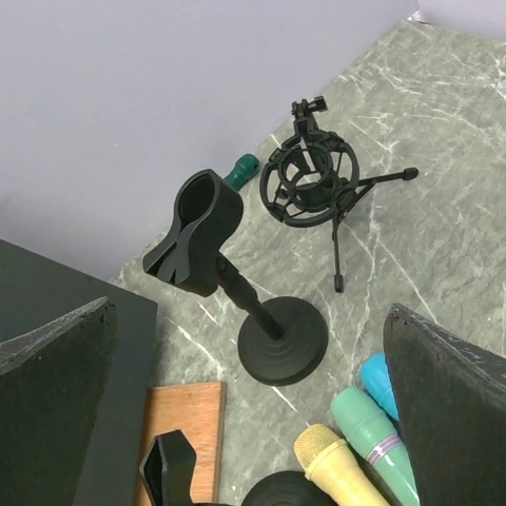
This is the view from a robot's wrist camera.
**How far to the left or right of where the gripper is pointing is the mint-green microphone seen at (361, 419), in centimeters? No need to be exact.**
9 centimeters to the right

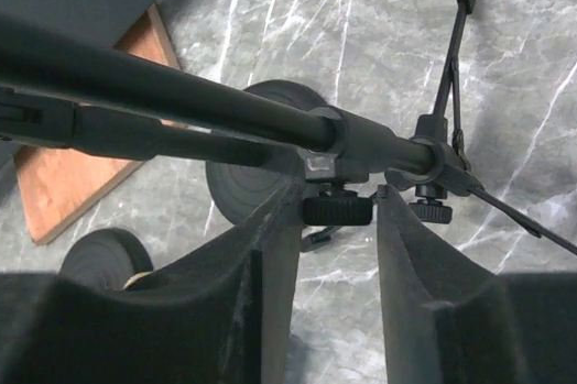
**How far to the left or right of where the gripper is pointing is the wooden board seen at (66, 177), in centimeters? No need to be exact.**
26 centimeters to the left

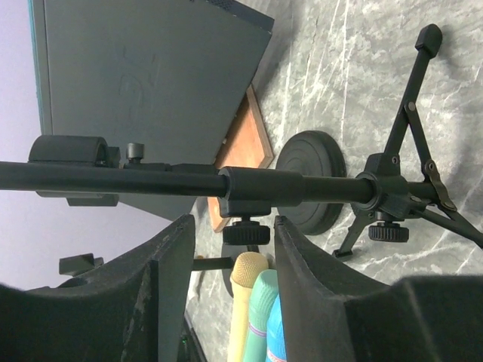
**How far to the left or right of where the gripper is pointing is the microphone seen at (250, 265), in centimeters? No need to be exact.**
1 centimeter to the right

